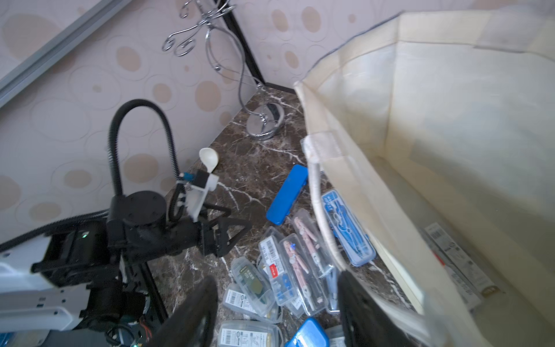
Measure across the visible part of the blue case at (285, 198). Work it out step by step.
True size: about 15.7 cm
Edges: (272, 222), (304, 167)
Size in pixels = sqrt((304 - 272)^2 + (222 - 167)^2) = 64 px
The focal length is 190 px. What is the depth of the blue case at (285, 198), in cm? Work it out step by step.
Distance from the camera = focal length * true size / size in pixels = 190 * 15.7 / 64 = 46.6 cm
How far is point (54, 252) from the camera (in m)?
0.262
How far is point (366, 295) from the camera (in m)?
0.075
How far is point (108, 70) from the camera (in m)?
0.518
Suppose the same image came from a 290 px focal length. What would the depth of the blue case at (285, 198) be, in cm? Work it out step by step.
Distance from the camera = focal length * true size / size in pixels = 290 * 15.7 / 64 = 71.1 cm
